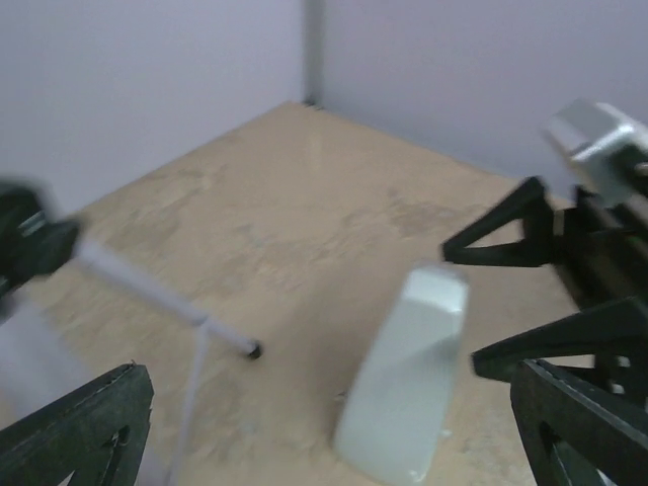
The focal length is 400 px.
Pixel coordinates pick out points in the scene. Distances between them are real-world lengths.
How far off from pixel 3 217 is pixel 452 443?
37.9 cm

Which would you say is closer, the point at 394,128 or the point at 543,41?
the point at 543,41

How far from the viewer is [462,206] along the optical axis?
0.624 m

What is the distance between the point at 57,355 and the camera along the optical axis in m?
0.417

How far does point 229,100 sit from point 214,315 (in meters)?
0.455

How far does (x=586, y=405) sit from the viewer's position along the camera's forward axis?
6.8cm

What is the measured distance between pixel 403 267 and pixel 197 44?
1.596 ft

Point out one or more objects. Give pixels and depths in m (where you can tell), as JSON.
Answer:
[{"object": "tripod leg", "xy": [152, 294]}, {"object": "metronome", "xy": [405, 385], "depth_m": 0.269}]

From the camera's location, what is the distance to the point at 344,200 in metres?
0.624

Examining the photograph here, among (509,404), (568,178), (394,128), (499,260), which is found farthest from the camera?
(394,128)

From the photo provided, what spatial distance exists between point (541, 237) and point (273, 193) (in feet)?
1.437

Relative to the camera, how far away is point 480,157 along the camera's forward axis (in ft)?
2.496

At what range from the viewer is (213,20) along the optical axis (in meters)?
0.641

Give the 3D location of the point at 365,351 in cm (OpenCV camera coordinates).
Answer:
(4.3, 11.8, 43.3)

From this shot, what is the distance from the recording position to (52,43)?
47.6 centimetres

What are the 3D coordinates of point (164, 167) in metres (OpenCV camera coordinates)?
(-0.277, -0.132, 0.678)

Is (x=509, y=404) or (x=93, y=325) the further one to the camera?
(x=93, y=325)

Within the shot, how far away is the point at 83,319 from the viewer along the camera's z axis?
0.451 meters
